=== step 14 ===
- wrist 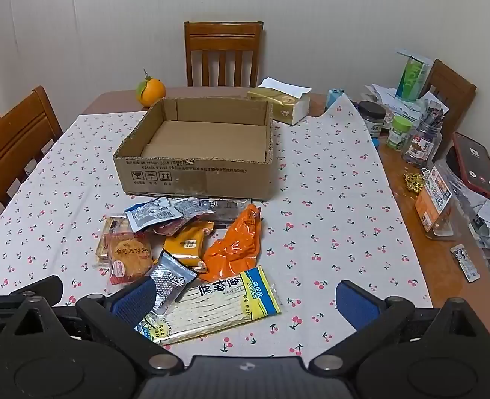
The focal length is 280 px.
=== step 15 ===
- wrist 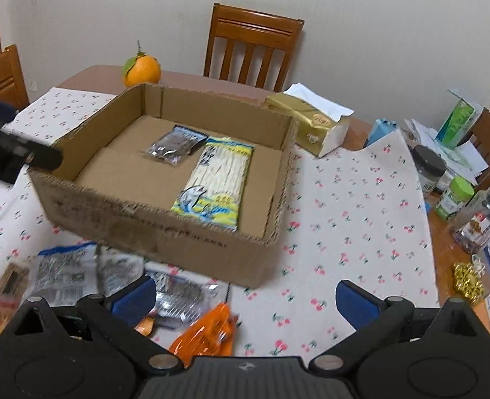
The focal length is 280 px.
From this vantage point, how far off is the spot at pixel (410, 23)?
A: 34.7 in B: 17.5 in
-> A
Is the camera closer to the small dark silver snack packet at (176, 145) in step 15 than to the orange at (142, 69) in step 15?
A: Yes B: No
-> A
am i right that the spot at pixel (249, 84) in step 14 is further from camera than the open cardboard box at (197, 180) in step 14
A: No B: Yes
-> B
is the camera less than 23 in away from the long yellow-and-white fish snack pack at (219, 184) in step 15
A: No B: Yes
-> B
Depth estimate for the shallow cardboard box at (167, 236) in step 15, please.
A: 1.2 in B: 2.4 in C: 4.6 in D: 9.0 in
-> D
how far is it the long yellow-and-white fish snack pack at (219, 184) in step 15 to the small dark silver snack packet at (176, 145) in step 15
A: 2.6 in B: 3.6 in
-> B
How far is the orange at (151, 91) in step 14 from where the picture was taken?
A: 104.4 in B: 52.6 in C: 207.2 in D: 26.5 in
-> D
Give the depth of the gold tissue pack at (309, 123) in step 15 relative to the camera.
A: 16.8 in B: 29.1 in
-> A
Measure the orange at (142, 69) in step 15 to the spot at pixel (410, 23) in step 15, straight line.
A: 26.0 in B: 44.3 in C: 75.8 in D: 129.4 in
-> B
